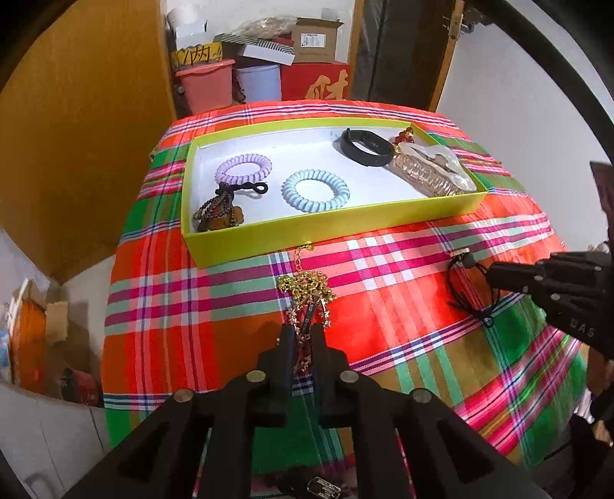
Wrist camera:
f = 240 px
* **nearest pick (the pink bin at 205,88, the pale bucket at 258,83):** The pink bin
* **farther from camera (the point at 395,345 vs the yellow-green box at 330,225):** The yellow-green box at 330,225
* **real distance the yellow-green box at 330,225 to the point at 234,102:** 95.2 centimeters
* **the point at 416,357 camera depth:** 12.8 centimeters
